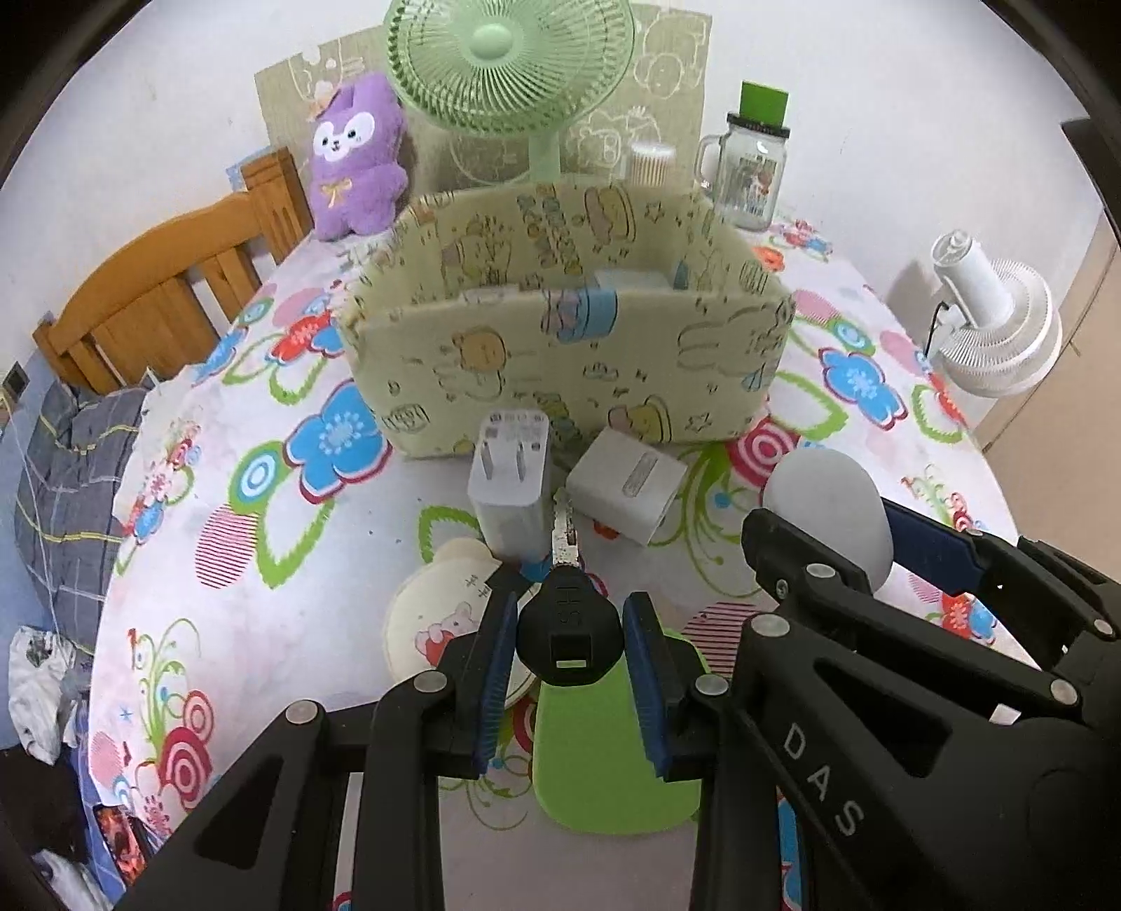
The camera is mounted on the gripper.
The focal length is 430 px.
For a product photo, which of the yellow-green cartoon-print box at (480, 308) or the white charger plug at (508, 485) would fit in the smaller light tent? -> the white charger plug
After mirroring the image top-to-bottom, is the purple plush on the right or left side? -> left
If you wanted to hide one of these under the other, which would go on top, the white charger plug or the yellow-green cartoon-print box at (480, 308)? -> the yellow-green cartoon-print box
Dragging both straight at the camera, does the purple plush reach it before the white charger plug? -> no
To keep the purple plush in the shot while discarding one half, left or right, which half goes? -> right
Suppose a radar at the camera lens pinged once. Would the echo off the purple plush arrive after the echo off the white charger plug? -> yes
